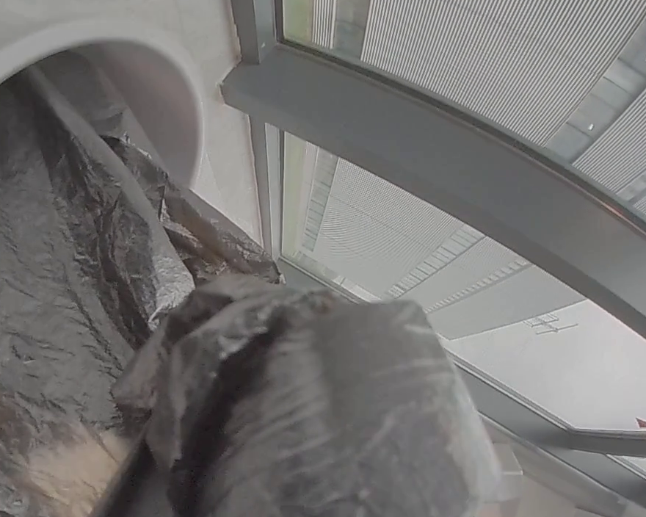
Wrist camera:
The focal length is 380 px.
[request] distance camera the surface at (457,51)
[reply] That's 56.6 cm.
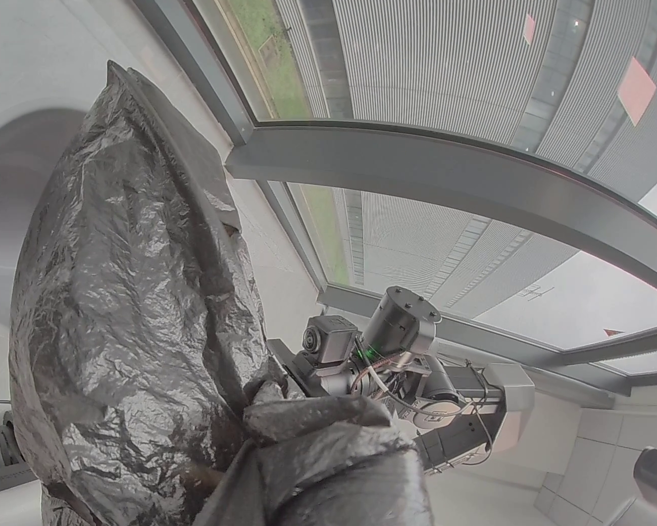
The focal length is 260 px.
[request] distance camera the surface at (306,175)
[reply] That's 61.4 cm.
